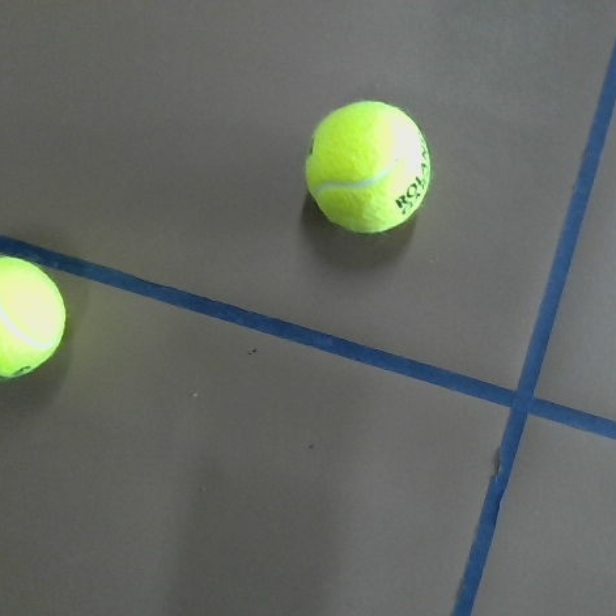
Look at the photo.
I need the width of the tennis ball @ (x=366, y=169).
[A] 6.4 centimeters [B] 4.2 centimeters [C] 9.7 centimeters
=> [A] 6.4 centimeters
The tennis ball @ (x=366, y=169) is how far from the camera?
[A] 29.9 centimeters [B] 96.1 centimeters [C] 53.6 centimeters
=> [A] 29.9 centimeters
